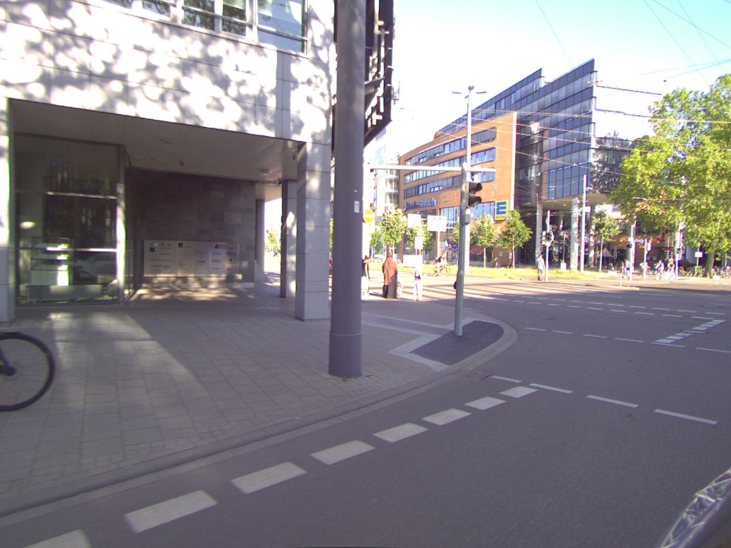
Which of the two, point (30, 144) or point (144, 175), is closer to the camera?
point (30, 144)

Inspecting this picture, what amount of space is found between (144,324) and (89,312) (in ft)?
6.17

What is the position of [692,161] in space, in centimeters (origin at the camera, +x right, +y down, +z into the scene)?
(3281, -1093, 4705)

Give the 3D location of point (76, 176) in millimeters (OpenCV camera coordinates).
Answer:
(-9949, -3239, 15103)

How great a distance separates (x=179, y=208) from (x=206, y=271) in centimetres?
256

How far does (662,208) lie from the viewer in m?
51.1

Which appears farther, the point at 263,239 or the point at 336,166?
the point at 263,239

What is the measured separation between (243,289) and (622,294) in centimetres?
1610

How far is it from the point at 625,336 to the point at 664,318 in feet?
14.0

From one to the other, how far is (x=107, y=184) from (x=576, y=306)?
677 inches

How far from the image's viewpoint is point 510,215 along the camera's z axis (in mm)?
72351

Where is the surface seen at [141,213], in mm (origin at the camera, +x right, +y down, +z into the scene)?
(-8451, -2171, 16679)

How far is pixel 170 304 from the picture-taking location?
1103 cm

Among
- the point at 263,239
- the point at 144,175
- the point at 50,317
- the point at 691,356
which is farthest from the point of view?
the point at 263,239

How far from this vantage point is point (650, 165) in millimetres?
48590

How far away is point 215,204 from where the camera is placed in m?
18.0

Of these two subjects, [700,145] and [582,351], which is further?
[700,145]

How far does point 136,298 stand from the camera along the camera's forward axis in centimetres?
1189

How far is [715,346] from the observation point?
8687 mm

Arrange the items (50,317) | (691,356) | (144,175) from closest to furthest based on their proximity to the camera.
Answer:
(691,356)
(50,317)
(144,175)

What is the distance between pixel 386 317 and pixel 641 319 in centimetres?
717

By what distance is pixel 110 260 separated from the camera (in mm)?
16238

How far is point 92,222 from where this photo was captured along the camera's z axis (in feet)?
52.0
